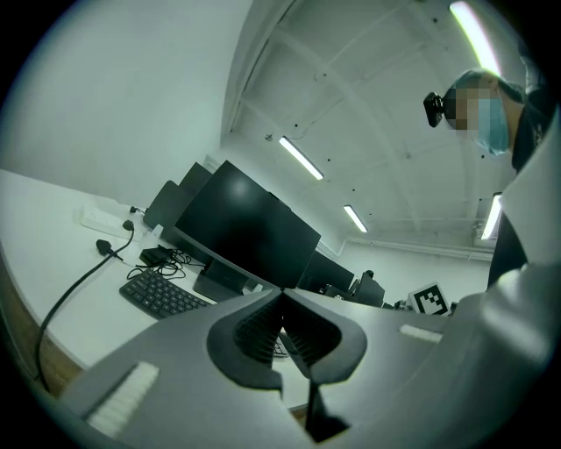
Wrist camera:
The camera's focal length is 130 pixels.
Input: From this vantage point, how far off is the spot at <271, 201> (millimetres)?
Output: The depth is 518 millimetres.
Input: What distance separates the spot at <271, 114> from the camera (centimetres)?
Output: Somewhere near 247.4 centimetres.
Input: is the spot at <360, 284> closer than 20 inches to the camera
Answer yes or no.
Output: No.
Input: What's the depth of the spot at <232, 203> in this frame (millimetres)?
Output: That's 454 millimetres.
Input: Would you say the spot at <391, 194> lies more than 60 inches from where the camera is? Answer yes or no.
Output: Yes.
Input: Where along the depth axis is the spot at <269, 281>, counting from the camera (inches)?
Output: Looks like 19.6 inches.
